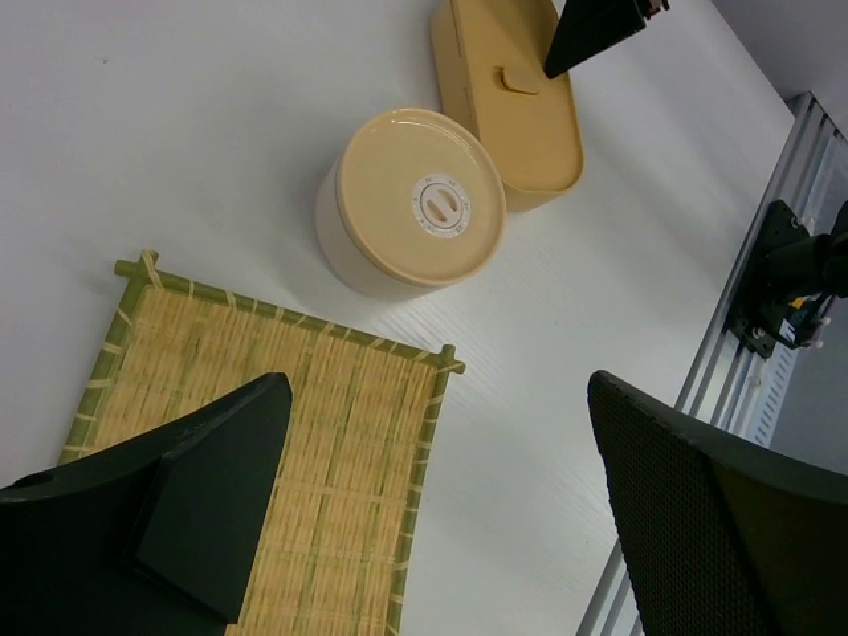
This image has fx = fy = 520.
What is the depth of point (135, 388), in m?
0.289
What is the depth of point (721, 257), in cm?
56.5
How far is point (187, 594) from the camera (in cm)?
9.2
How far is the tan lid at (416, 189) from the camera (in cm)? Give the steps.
Real size ≈ 11.2 cm
Endpoints: (379, 115), (461, 279)
Size in the image = √((461 − 379)² + (279 − 115)²) = 183 px
Distance = focal length × real size / size in the image = 520 × 11.2 / 183 = 31.8 cm
